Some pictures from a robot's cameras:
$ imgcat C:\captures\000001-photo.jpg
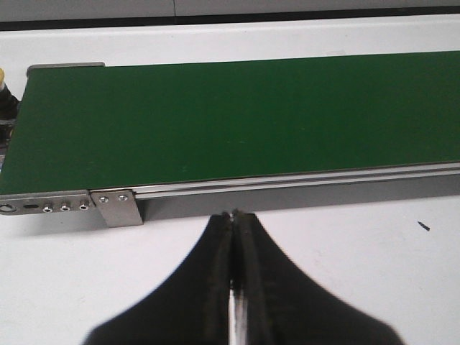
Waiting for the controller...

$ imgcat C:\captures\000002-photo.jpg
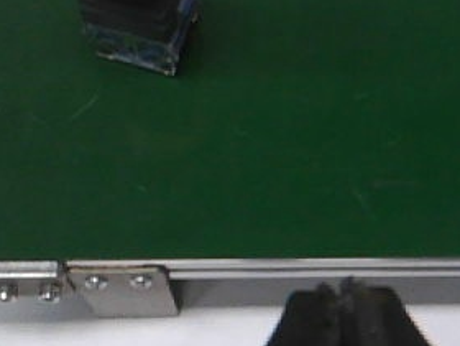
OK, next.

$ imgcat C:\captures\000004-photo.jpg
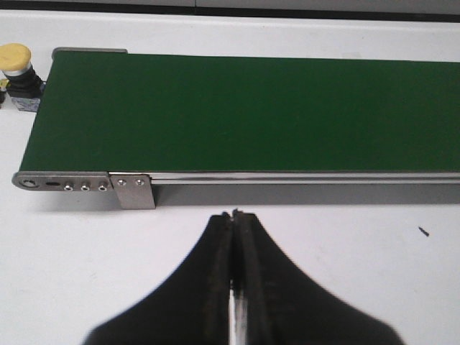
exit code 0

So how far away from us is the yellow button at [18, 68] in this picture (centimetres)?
36.4 centimetres

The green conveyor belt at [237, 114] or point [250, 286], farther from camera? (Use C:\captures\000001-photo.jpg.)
the green conveyor belt at [237, 114]

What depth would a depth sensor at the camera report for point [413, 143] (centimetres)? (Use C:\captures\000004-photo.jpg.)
35.4 centimetres

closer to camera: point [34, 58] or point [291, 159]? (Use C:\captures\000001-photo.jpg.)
point [291, 159]

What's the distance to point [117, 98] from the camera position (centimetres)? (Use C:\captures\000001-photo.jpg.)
35.3 centimetres

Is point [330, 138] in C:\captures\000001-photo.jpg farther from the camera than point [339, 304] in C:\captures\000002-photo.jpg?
yep

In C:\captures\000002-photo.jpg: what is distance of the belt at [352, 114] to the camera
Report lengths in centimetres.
30.8 centimetres

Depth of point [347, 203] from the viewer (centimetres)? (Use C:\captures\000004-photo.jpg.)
39.5 centimetres

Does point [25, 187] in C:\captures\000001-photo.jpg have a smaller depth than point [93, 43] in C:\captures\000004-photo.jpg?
yep

